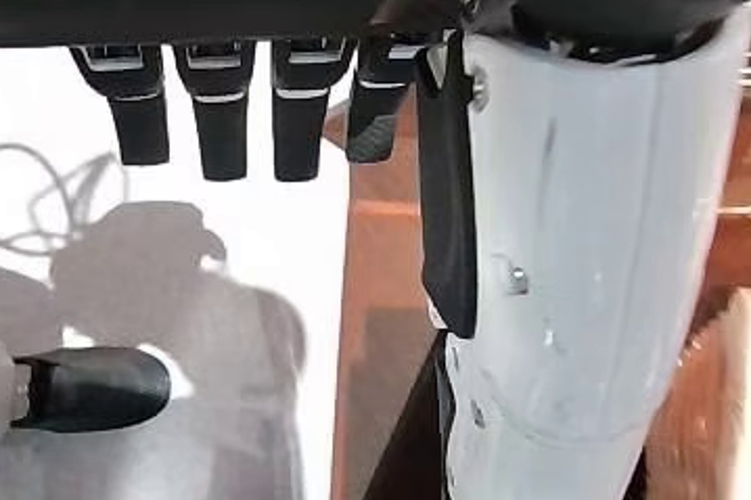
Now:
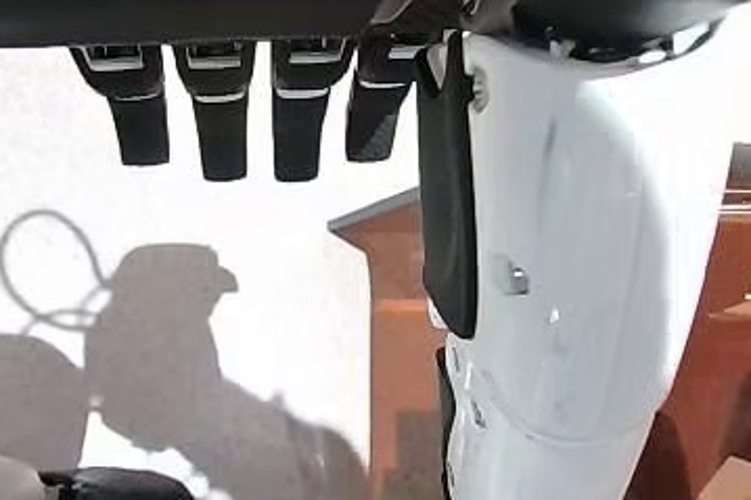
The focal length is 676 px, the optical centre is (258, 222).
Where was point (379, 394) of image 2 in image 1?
[352, 288]
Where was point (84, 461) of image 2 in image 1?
[57, 336]
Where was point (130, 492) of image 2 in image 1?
[105, 368]
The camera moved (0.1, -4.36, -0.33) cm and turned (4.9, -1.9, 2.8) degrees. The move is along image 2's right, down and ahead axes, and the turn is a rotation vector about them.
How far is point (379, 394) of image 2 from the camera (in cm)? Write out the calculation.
Match in image 1: (352, 288)
Lens distortion: small
Corrected for the turn = (352, 288) rotated by (-4.9, 1.9, -2.8) degrees = (381, 342)
Shift in y = 342 − 394 = -52 px
Pixels from centre = 342 − 222 = 120 px
Depth = (focal length × move down − pixels from centre × move ahead) / shift = (676 × (-4.36) − 120 × (-0.33)) / (-52) = (-2947.36 − (-39.6)) / (-52) = -2907.76 / (-52) = 55.9 cm
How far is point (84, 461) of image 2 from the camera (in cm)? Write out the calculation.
Match in image 1: (57, 336)
Lens distortion: small
Corrected for the turn = (57, 336) rotated by (-4.9, 1.9, -2.8) degrees = (85, 404)
Shift in y = 404 − 461 = -57 px
Pixels from centre = 404 − 222 = 182 px
Depth = (focal length × move down − pixels from centre × move ahead) / shift = (676 × (-4.36) − 182 × (-0.33)) / (-57) = (-2947.36 − (-60.06)) / (-57) = -2887.3 / (-57) = 50.7 cm
